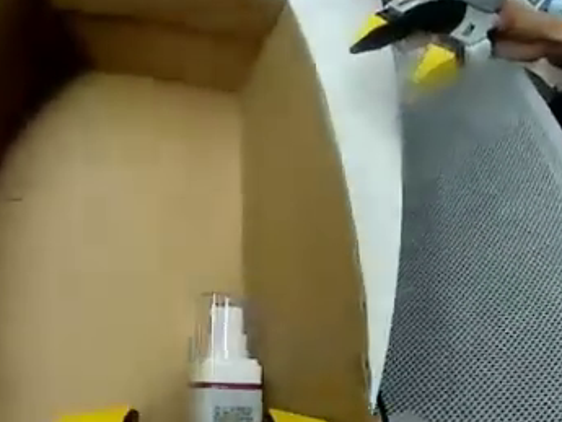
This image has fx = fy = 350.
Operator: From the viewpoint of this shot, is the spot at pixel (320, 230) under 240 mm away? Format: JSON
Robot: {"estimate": true}
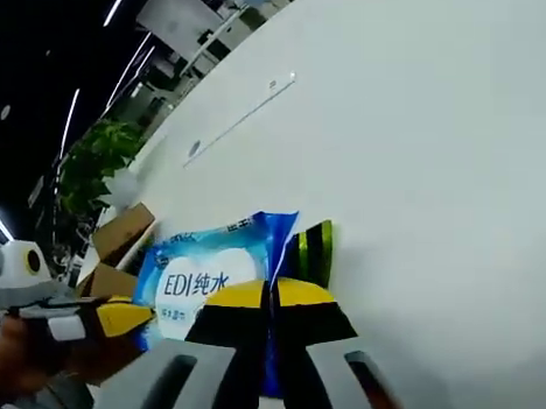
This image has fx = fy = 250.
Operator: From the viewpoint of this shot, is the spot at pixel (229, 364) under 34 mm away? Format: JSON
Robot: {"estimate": false}
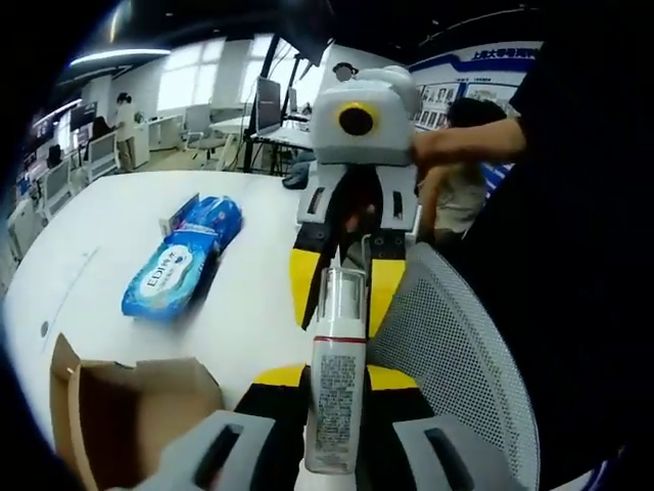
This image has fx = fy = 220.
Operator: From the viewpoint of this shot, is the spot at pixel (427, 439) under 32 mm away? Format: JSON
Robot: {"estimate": false}
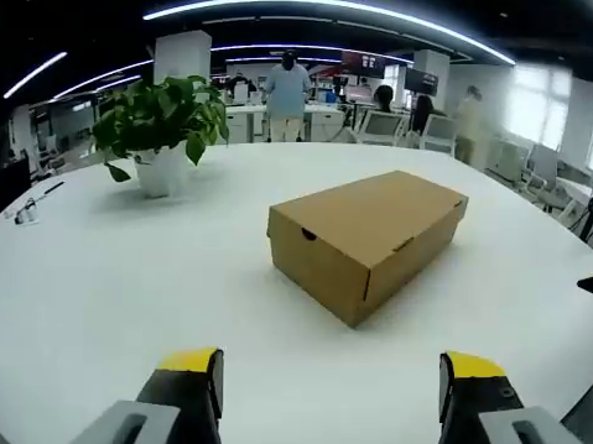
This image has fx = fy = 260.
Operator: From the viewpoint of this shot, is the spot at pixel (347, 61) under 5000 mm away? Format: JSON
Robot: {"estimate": true}
